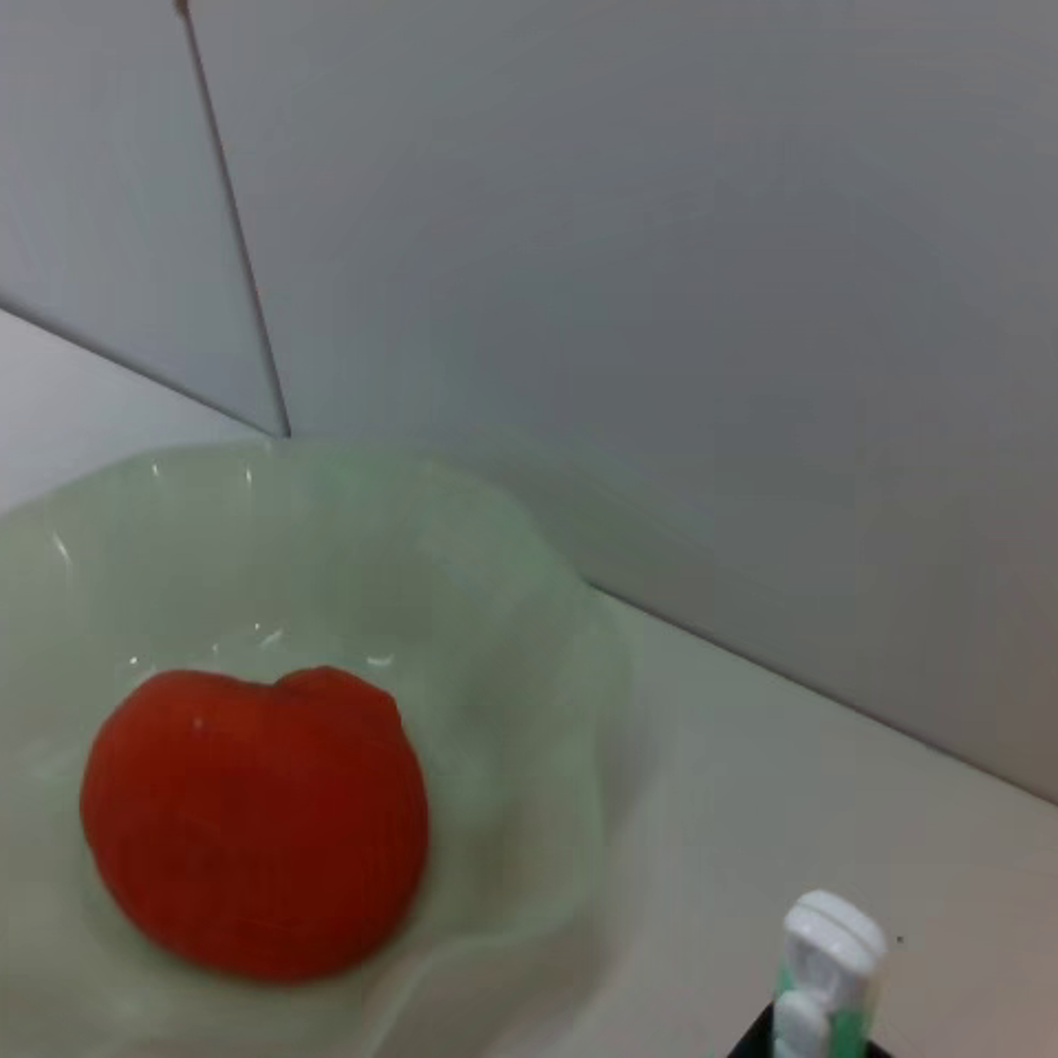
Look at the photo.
Prompt: Depth reading at the plate? Roughly is fine. Say it as you would aloud.
Response: three hundred eighty-five millimetres

Prompt: Jaw opening for the fruit? Roughly is fine. Say it as you would aloud.
Response: eighty-six millimetres

Prompt: how far the fruit near column 254, row 818 from the plate near column 532, row 640
Roughly is fine. Say it as you would aloud.
Response: ninety-nine millimetres

Prompt: How far does the camera sit from the fruit? Roughly is fine. Say it as you would aloud.
Response: three hundred nineteen millimetres

